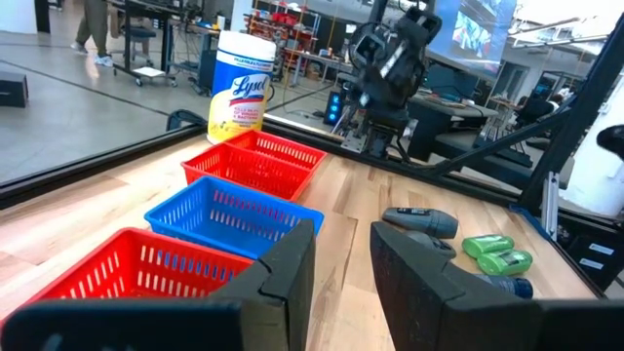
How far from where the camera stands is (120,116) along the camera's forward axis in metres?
2.645

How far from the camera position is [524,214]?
0.724 meters

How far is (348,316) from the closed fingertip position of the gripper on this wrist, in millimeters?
239

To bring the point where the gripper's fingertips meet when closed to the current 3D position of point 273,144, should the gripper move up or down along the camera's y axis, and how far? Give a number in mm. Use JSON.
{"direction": "up", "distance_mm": 80}

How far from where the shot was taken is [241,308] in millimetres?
35

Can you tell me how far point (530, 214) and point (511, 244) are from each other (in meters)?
0.295

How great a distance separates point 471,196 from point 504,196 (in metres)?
0.100

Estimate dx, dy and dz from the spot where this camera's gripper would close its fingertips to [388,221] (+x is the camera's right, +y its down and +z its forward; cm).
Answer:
(11.0, 5.1, 40.4)

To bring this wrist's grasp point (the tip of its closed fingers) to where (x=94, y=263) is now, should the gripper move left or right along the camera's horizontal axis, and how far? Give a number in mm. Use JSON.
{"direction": "left", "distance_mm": 174}

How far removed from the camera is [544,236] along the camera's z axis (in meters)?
0.646

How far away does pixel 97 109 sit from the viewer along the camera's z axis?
2.638m

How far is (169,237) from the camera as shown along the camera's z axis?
268 mm

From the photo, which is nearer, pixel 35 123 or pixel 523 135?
pixel 523 135

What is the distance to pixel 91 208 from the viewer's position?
35.5 centimetres

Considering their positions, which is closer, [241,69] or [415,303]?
[415,303]

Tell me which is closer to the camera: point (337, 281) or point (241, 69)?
point (337, 281)

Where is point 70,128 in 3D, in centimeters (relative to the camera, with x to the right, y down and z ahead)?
(-175.9, -36.4, 225.1)

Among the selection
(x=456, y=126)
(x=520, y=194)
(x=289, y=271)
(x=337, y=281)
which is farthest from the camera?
(x=456, y=126)

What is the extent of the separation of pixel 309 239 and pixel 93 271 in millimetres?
222

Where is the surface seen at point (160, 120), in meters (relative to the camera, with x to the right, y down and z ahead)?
(-1.369, -0.517, 2.787)

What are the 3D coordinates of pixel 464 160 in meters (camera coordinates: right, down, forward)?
(0.371, -0.045, 0.778)

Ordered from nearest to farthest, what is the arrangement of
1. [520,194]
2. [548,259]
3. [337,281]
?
[337,281] → [548,259] → [520,194]

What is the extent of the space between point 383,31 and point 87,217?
513 millimetres

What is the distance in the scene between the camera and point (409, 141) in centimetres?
107.4

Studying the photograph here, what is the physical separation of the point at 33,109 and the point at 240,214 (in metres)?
2.897

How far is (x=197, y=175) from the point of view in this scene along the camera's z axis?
1.265 ft

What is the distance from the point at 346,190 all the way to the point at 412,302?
51.2 centimetres
